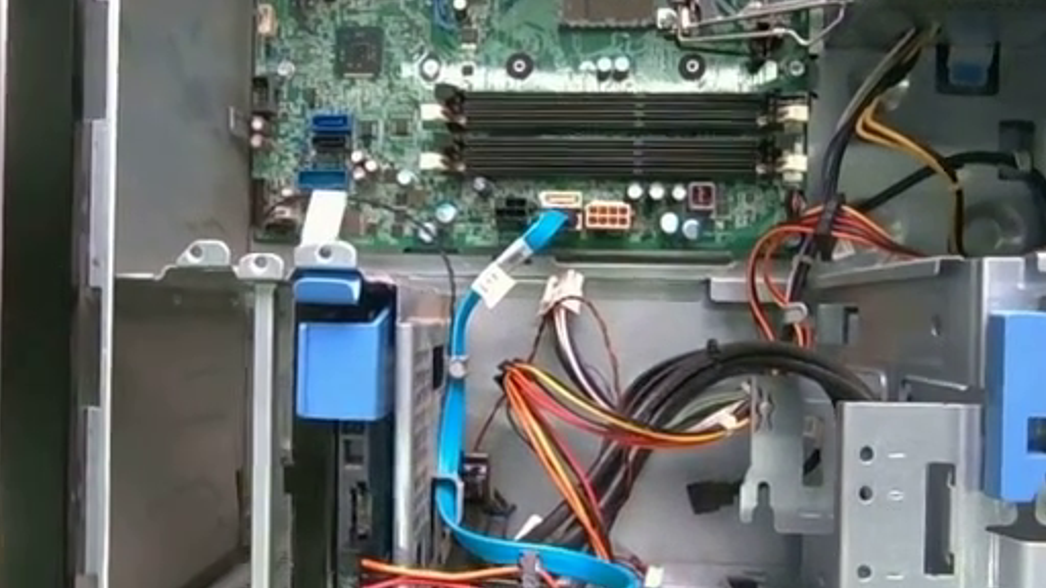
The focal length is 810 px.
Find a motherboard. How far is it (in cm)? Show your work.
Position in the image: (528, 11)
Opposite edges: (258, 33), (822, 33)
Apparent size = 822 - 258 = 564 px
Actual size ~ 24.3 cm
Distance = focal length * actual size / apparent size = 810 * 24.3 / 564 = 34.9 cm
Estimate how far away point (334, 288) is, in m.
0.214
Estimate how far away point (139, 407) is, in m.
0.276
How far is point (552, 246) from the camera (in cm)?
35.7
